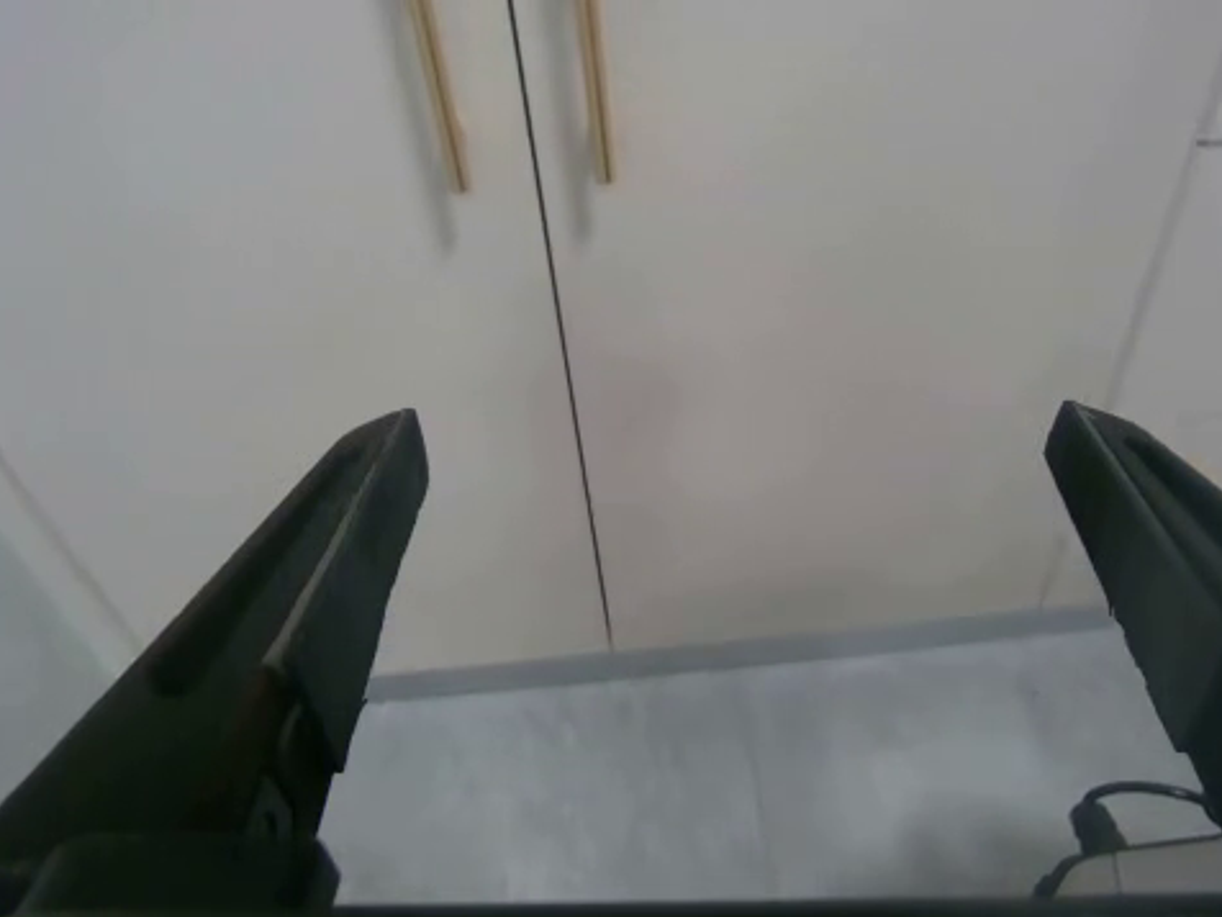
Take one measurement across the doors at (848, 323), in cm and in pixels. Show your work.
Physical size ≈ 40.2 cm
Endpoints: (576, 323), (1125, 323)
Size in the image = 1125 − 576 = 549 px
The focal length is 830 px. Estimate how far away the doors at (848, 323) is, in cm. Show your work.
Distance from the camera = focal length × physical size ÷ size in the image = 830 × 40.2 ÷ 549 = 60.8 cm
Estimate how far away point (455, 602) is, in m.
0.730
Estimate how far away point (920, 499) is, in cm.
70.8
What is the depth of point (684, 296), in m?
0.559
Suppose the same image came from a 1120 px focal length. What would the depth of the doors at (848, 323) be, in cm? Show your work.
Distance from the camera = focal length × physical size ÷ size in the image = 1120 × 40.2 ÷ 549 = 82.0 cm
